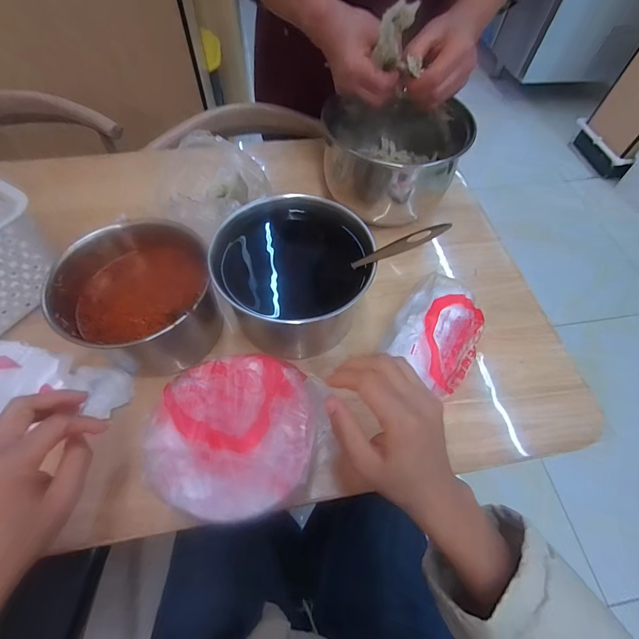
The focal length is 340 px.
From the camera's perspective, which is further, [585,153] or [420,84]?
[585,153]

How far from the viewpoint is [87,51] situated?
3.020 feet

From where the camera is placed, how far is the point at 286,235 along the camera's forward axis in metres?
0.39

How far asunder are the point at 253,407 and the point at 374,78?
39.8cm

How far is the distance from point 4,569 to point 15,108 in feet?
2.89

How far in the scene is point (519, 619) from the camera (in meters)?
0.22

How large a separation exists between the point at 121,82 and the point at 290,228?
0.99 m

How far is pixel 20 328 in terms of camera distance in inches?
15.99

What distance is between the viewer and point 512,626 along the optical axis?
223mm

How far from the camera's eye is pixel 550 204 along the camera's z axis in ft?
6.07

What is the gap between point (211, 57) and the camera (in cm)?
137.6

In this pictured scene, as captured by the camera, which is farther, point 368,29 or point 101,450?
point 368,29

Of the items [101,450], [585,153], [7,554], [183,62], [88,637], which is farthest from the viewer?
[585,153]

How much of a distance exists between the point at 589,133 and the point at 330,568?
2.30m

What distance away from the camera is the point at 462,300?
41.3 cm

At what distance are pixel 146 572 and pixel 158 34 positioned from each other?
143.6 centimetres

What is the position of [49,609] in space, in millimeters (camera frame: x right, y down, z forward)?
(-393, 421, 491)

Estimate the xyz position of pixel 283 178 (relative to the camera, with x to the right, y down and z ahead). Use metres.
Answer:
(-0.063, -0.241, 0.580)

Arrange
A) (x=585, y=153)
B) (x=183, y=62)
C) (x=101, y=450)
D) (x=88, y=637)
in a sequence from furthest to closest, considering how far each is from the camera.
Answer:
(x=585, y=153)
(x=183, y=62)
(x=88, y=637)
(x=101, y=450)

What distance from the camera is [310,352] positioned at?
1.359ft

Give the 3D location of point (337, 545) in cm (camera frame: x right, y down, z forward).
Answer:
(2.8, 35.5, 53.1)

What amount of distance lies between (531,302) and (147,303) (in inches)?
19.27

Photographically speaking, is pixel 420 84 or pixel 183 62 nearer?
pixel 420 84
